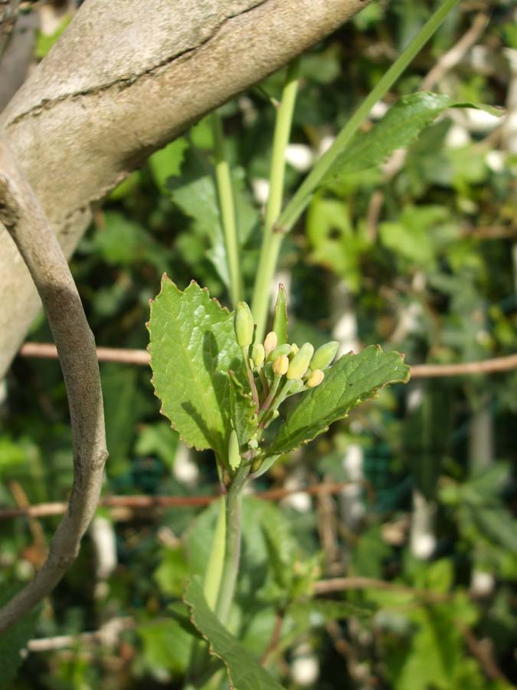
What's farther from the viewpoint: the flowering plant stem at <274, 201> or the green plant at <268, 368>? Use a full sentence.
Answer:
In this photo, of the flowering plant stem at <274, 201> and the green plant at <268, 368>, the more distant one is the flowering plant stem.
Let me know the depth of the pale green flower bud at <243, 325>. In mm, please. Use a full sentence.
Answer:
The camera sees the pale green flower bud at <243, 325> at a depth of 217 millimetres.
What's the camera's distance to the cluster of flower buds in mm? Use a full sentence.
Answer:
From the viewpoint of this photo, the cluster of flower buds is 215 millimetres away.
Which one is farther, camera-wise: the point at <70, 320> or the point at <151, 32>? Use a full sentence.
Answer:
As for the point at <70, 320> and the point at <151, 32>, the farther away is the point at <151, 32>.
Report the depth value at the small green leaflet at <194, 363>. In mm, please. Use a full sentence.
Answer:
From where the picture was taken, the small green leaflet at <194, 363> is about 227 millimetres away.
